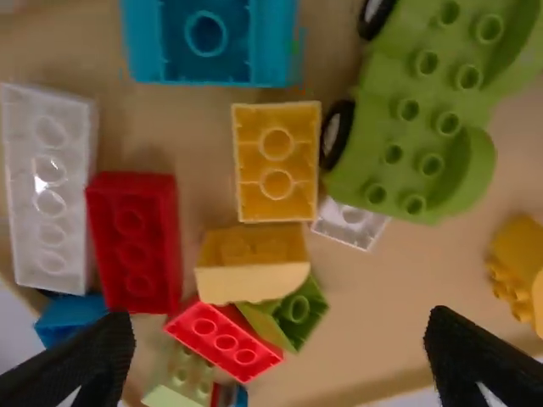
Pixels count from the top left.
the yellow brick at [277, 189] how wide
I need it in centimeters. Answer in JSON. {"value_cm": 3}
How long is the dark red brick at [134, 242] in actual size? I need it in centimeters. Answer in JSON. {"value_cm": 7}
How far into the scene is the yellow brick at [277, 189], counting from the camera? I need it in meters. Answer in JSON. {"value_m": 0.14}
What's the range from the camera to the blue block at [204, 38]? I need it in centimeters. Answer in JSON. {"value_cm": 11}
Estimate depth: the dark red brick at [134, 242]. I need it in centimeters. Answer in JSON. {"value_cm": 14}
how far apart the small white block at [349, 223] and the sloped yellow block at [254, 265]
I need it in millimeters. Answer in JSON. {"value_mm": 50}
